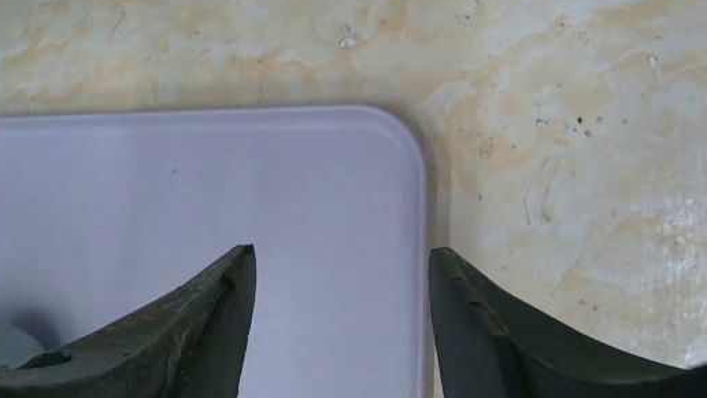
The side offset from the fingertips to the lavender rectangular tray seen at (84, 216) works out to 15.7 centimeters to the left.
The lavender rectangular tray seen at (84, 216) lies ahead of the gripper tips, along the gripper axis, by 10.9 centimeters.
